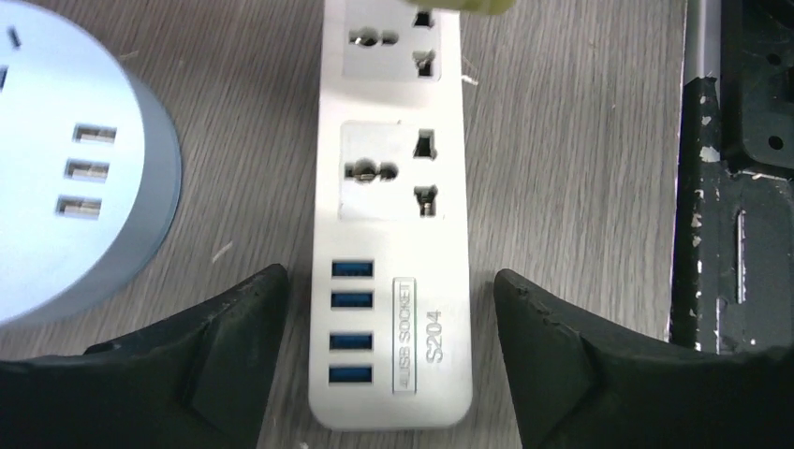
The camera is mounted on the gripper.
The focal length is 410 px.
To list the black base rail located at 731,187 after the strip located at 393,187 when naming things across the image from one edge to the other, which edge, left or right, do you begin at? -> left
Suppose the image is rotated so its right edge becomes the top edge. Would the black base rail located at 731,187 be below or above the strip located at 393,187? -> above
